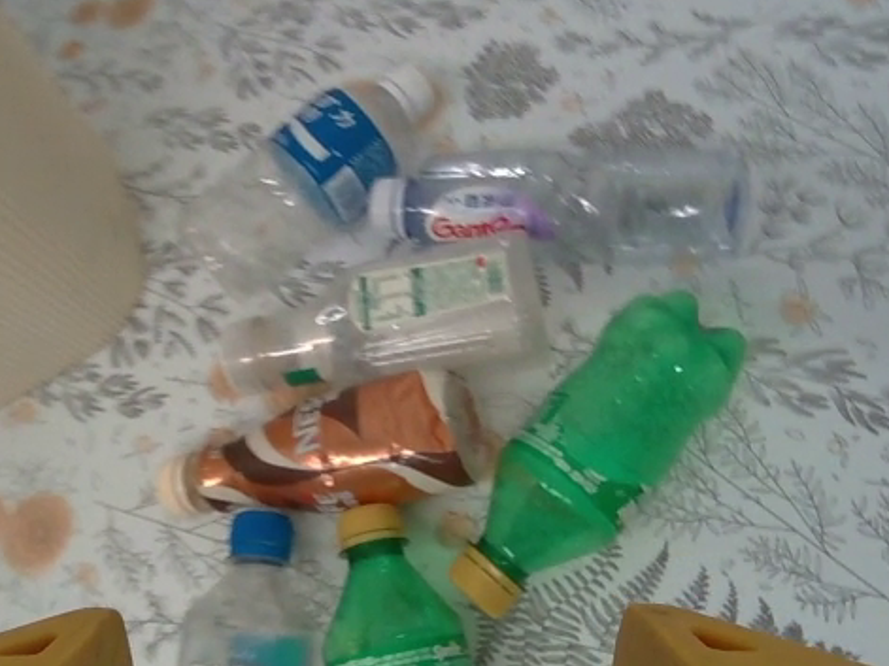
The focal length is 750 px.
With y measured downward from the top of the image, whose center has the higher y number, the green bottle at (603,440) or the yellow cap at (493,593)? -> the yellow cap
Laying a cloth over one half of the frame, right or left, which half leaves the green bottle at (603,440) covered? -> right
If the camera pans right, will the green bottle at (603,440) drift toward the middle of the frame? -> yes
